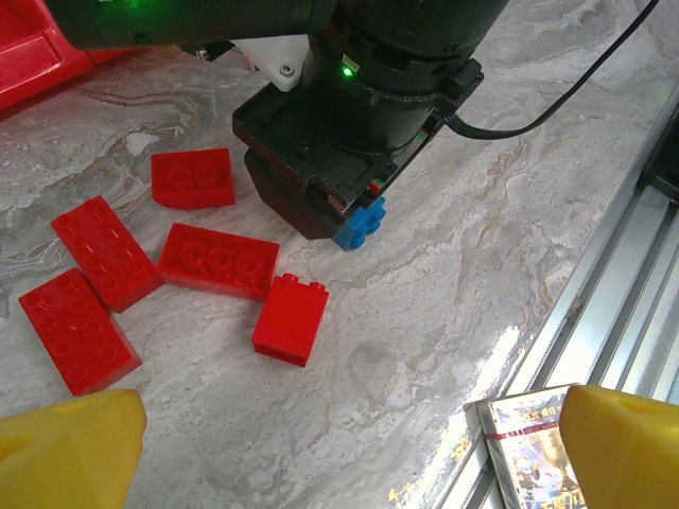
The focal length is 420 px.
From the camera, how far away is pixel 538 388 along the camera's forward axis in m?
0.259

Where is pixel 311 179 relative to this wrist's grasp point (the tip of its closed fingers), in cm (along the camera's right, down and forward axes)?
(-1.5, -6.6, 8.0)

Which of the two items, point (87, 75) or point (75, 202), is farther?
point (87, 75)

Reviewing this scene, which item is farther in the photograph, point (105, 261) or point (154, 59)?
point (154, 59)

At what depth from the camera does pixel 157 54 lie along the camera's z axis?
12.59 inches

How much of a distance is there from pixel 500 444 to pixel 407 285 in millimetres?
105

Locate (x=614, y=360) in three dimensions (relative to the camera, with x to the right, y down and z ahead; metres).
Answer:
(0.179, 0.070, 0.273)

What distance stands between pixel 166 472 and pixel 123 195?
0.170m

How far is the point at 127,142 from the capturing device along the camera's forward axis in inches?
11.27

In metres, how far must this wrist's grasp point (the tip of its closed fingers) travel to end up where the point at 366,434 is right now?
0.156

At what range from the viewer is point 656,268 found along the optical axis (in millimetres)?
306

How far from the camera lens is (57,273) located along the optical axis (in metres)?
0.245

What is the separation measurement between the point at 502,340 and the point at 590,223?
125mm

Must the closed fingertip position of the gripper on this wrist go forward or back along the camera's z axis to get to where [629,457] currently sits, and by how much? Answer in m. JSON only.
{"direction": "back", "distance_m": 0.021}

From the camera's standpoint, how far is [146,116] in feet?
0.973

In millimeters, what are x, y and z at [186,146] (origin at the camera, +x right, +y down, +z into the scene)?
(-111, -76, 291)

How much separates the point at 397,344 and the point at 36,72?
0.935 ft

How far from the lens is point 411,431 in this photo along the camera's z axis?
9.36 inches

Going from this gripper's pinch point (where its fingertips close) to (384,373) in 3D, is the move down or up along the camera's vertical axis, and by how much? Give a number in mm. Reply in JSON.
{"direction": "down", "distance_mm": 36}

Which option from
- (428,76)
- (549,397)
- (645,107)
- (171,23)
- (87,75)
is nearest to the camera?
(171,23)

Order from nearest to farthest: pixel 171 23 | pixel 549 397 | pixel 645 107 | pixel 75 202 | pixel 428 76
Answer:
pixel 171 23
pixel 428 76
pixel 549 397
pixel 75 202
pixel 645 107

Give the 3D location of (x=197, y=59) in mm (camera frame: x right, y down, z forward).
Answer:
(-115, -153, 324)

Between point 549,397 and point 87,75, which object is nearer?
point 549,397

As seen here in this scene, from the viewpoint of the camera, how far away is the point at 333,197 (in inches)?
6.86

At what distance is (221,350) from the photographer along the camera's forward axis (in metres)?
0.241

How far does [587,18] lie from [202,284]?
0.447m

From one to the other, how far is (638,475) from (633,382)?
0.246 meters
